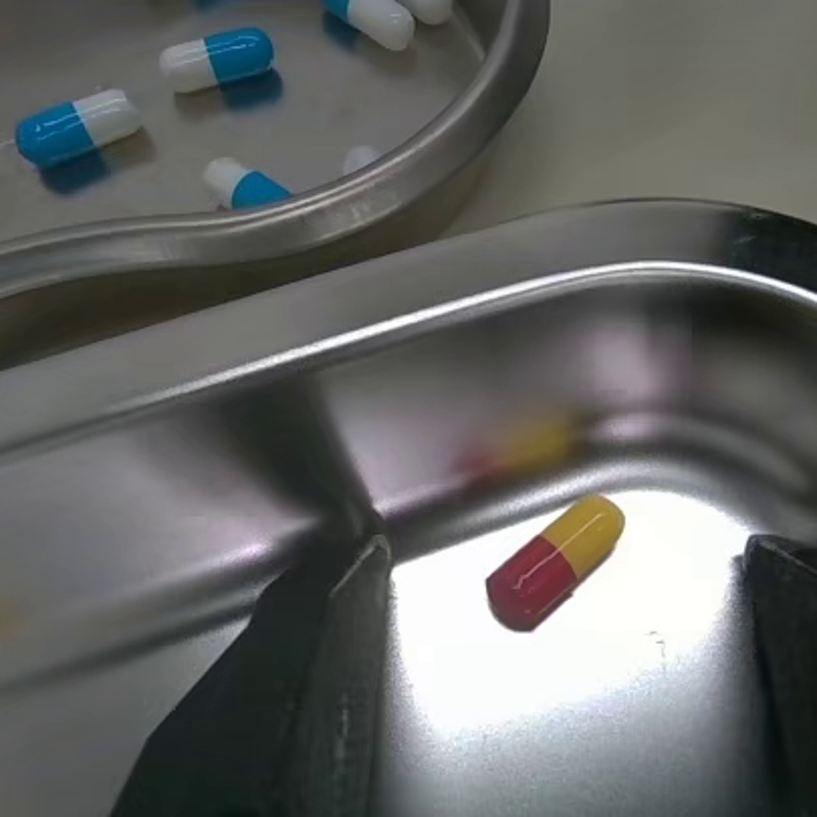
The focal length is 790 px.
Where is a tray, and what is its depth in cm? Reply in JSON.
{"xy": [737, 374], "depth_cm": 10.1}
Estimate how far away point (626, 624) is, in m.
0.103
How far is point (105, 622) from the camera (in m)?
0.099
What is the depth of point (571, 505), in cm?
10.8
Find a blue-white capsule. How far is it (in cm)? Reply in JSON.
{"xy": [69, 130], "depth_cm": 12.7}
